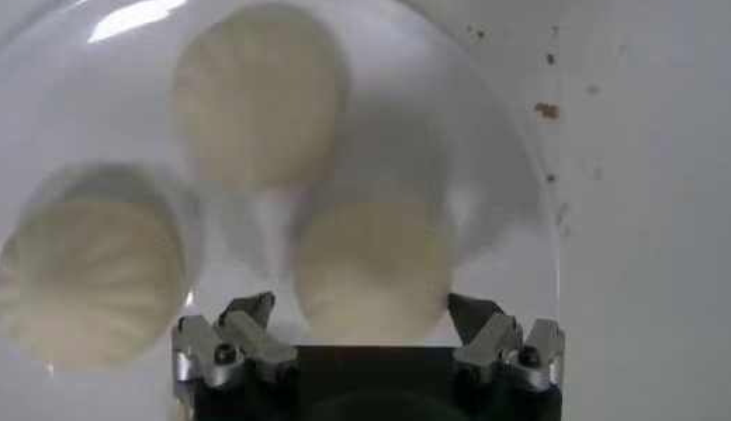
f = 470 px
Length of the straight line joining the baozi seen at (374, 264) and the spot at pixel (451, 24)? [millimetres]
In the real scene, the baozi seen at (374, 264) and the spot at pixel (451, 24) are separated by 139 mm, point to point.
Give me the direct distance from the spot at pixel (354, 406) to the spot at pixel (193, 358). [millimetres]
As the crow flies, the spot at pixel (354, 406) to the spot at pixel (193, 358) is 57 mm.
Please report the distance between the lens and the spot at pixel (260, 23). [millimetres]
The distance from the camera to the spot at pixel (260, 23) comes out to 224 mm.
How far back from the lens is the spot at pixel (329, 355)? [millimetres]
Measured from the camera, the spot at pixel (329, 355) is 162 mm away.
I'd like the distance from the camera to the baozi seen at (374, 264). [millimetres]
From the viewpoint of this photo, the baozi seen at (374, 264) is 236 mm away.
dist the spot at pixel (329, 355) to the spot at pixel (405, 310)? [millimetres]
Measured in 3D, the distance from the spot at pixel (329, 355) to the spot at pixel (405, 310) is 83 mm.
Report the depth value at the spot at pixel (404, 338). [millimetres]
Along the camera's viewing axis, the spot at pixel (404, 338) is 241 mm out.
